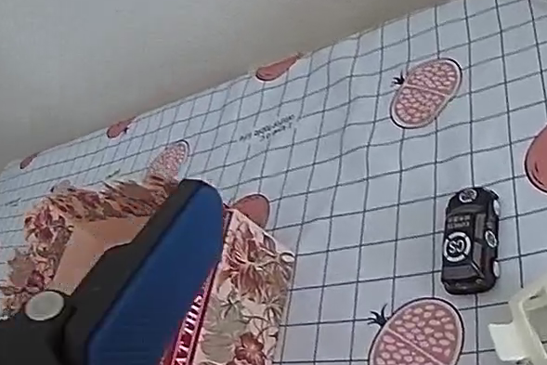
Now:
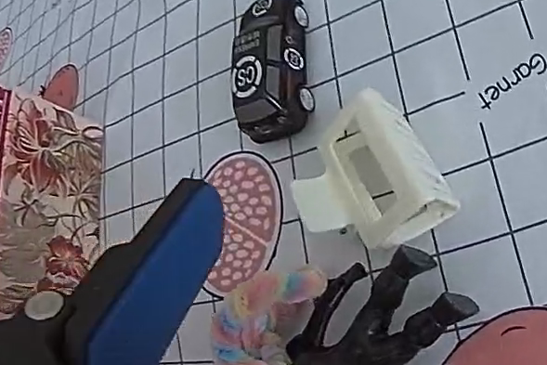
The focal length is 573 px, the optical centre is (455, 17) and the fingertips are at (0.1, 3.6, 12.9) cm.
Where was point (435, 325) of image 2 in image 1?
out of view
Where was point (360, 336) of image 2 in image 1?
out of view
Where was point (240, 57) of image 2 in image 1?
[452, 231]
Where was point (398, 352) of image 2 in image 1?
out of view
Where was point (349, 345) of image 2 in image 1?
out of view
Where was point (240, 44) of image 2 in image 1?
[452, 221]
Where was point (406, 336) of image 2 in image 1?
out of view
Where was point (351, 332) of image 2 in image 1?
out of view
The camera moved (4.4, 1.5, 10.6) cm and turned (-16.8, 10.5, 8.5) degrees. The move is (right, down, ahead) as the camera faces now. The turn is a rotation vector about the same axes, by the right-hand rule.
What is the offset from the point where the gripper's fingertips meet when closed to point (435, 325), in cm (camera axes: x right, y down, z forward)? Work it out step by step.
Match in image 1: out of view, so can't triangulate
Depth ≈ 16.8 cm
Right of the camera ≈ -0.6 cm
Down from the camera ≈ 10.1 cm
From the fingertips = (right, down, depth) − fingertips = (-0.6, 10.1, 16.8) − (0.1, 3.6, 12.9) = (-0.7, 6.5, 3.9) cm
Is that point where the fingertips would close? no
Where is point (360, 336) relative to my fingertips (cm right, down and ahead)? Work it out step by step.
Match in image 1: out of view, so can't triangulate
Depth ≈ 17.8 cm
Right of the camera ≈ -3.3 cm
Down from the camera ≈ 11.3 cm
From the fingertips = (right, down, depth) − fingertips = (-3.3, 11.3, 17.8) − (0.1, 3.6, 12.9) = (-3.4, 7.7, 4.9) cm
Is that point where the fingertips would close? no
